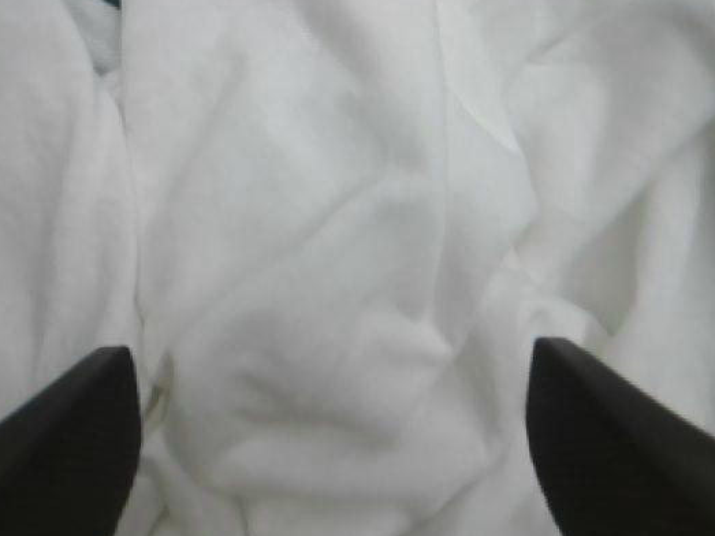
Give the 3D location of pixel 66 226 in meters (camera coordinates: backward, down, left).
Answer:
(-0.161, -0.010, 0.070)

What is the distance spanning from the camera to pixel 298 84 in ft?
0.514

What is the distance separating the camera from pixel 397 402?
0.171 metres

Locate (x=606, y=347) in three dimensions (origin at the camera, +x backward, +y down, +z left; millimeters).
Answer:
(-192, 22, -68)

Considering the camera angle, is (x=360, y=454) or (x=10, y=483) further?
(x=360, y=454)

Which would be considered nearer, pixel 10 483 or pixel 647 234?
pixel 10 483

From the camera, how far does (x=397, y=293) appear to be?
161 mm

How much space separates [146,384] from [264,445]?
32 mm

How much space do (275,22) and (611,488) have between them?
0.121 metres

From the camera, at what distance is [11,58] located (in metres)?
0.156

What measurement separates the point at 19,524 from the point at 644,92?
175 millimetres

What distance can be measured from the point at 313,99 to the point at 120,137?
0.051 meters

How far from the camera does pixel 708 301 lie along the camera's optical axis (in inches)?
7.63

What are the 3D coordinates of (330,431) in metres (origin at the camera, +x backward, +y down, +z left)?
(-0.172, 0.040, 0.007)

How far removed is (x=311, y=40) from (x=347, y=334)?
7.0cm

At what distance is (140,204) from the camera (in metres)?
0.165

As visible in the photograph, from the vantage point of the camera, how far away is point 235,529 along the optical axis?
17.1 cm

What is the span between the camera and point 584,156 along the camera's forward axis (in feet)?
0.604

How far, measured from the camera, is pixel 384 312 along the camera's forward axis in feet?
0.530

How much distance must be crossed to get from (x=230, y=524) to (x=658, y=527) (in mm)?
114
